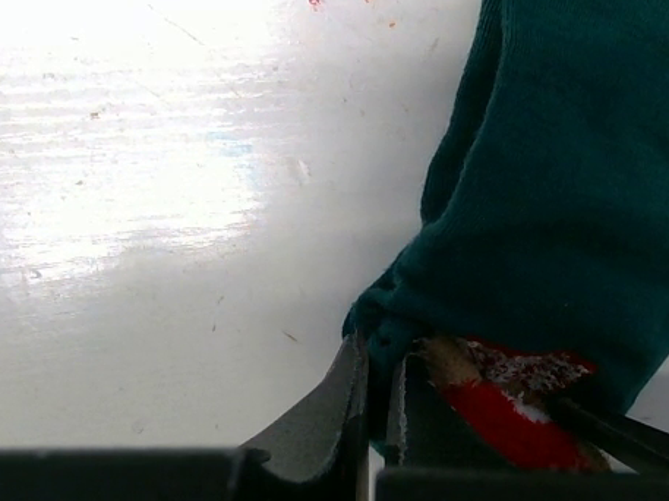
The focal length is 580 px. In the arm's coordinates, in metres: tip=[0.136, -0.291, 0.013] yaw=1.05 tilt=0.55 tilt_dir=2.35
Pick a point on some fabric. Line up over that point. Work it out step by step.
Fabric: pixel (663, 52)
Spot straight below the gripper: (385, 336)
Offset right in the picture ≈ 0.063 m
Offset up in the picture ≈ 0.074 m
Picture right, in the arm's axes = (cos(yaw), sin(yaw)) = (cos(1.05), sin(1.05)) = (0.498, 0.867)
Picture up, in the arm's axes = (-sin(yaw), cos(yaw)) = (-0.867, 0.498)
Move = offset right × picture right + offset up × picture up = 0.063 × (0.498, 0.867) + 0.074 × (-0.867, 0.498) = (-0.033, 0.091) m
Target = tip + move = (0.136, -0.291) + (-0.033, 0.091) = (0.103, -0.200) m
Distance to move = √((-0.033)² + 0.091²) = 0.097 m
Already lined up (within 0.02 m)? 0.097 ≥ 0.02, so no
